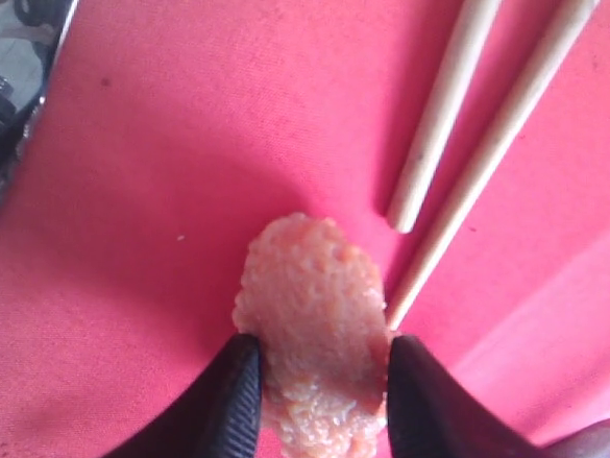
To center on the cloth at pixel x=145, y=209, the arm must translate left.
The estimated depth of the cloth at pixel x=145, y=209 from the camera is 10.8 centimetres.
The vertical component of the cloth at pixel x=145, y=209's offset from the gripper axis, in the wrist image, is 4.0 centimetres up.
